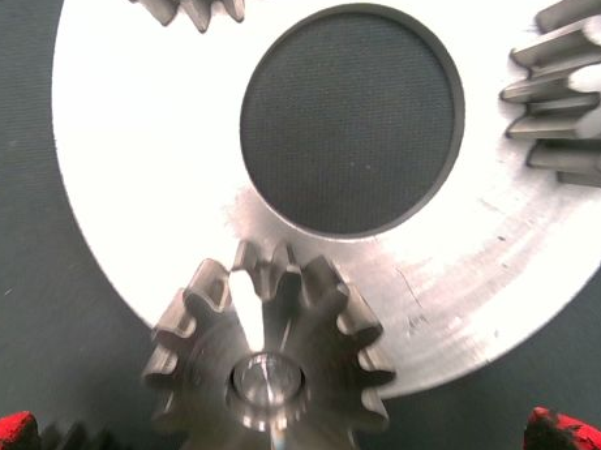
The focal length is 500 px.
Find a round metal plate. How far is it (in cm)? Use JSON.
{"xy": [464, 279], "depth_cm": 12.5}
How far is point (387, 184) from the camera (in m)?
0.124
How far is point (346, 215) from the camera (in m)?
0.127
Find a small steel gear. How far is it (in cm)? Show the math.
Position in the image: (267, 364)
Edges: (172, 431), (368, 307)
Size in the image = √((368 − 172)² + (431 − 307)²) = 232 px
True size ≈ 4.8 cm
Depth = focal length × true size / size in the image = 500 × 4.8 / 232 = 10.3 cm
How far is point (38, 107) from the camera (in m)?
0.123
